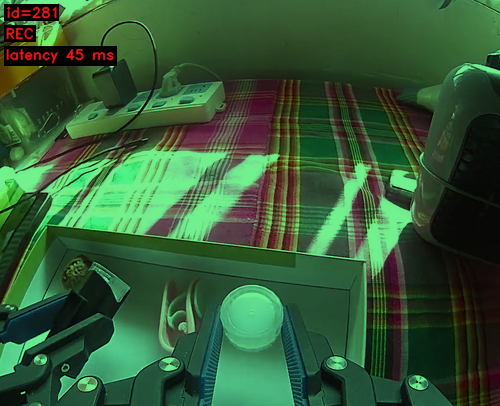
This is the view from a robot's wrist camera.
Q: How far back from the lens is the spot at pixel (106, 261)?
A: 191 millimeters
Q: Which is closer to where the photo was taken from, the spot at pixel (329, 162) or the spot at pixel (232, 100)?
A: the spot at pixel (329, 162)
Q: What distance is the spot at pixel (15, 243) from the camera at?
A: 216 millimeters
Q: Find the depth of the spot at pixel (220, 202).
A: 223 millimeters
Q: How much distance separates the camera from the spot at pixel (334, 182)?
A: 222 millimeters
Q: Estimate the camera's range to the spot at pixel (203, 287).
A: 168 millimeters
